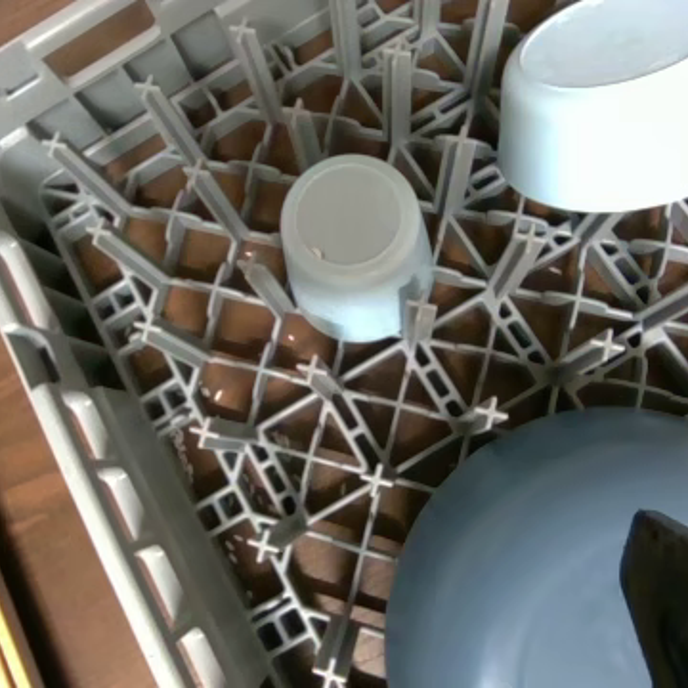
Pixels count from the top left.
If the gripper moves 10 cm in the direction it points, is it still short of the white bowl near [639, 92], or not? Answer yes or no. Yes.
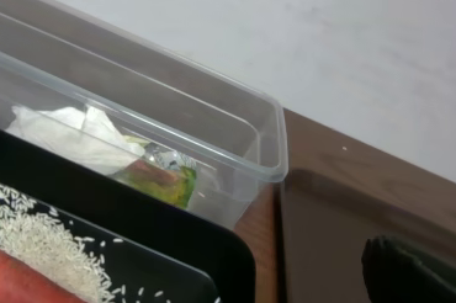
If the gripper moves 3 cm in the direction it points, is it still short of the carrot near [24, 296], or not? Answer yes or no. Yes.
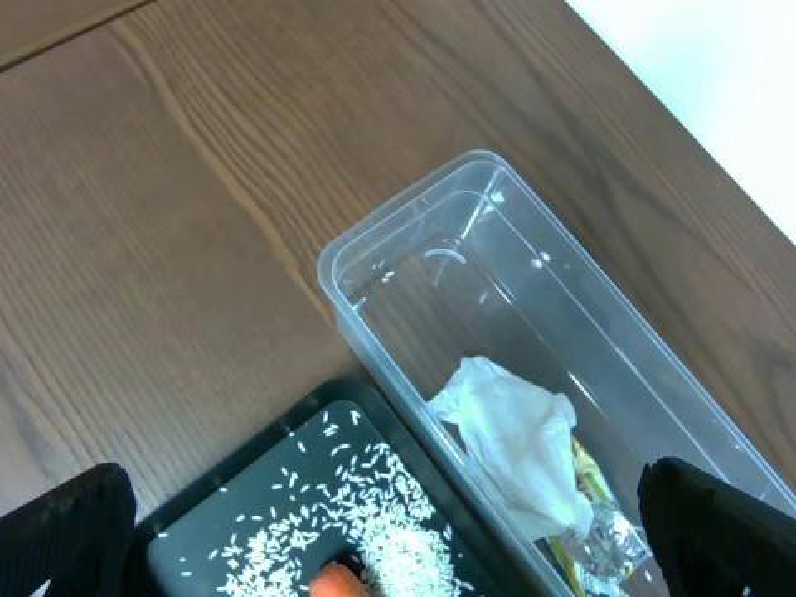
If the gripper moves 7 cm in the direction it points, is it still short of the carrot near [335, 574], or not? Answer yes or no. Yes.
